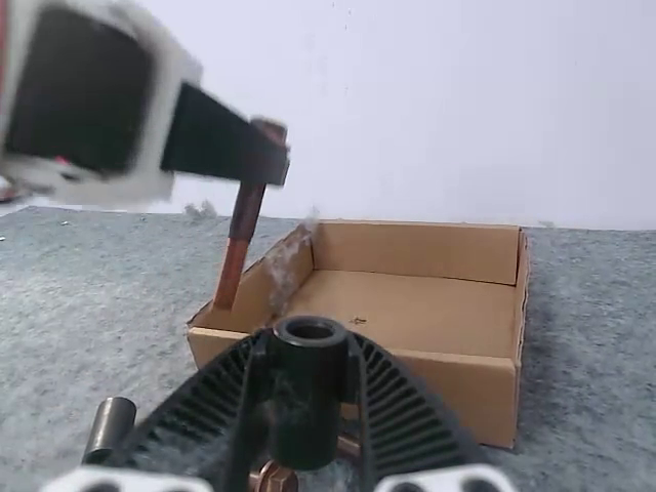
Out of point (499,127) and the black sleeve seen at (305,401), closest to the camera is the black sleeve seen at (305,401).
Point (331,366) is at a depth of 12 centimeters.
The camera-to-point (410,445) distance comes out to 9 centimeters.
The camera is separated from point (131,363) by 34 centimeters.
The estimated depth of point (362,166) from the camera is 56 centimeters.
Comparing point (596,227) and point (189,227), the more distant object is point (189,227).
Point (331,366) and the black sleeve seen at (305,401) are 1 centimeter apart.
